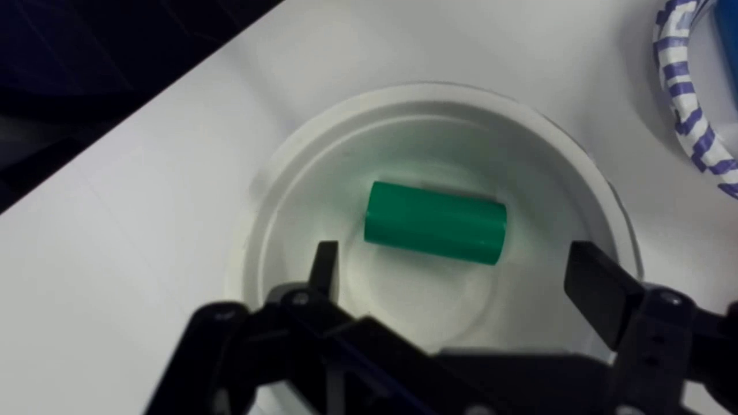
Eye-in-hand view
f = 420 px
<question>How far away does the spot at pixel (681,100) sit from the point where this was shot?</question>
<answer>0.179 meters</answer>
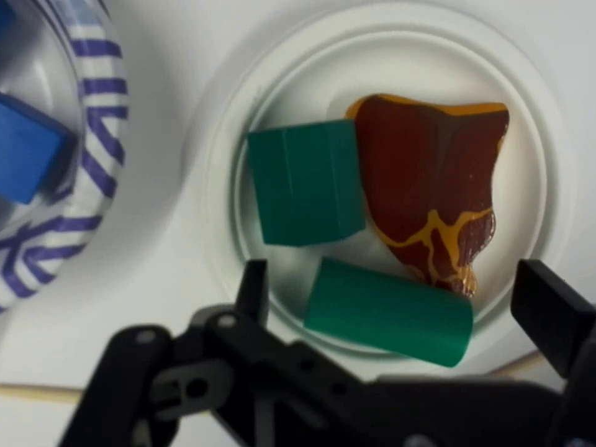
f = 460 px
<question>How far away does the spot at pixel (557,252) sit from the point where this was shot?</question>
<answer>0.198 meters</answer>
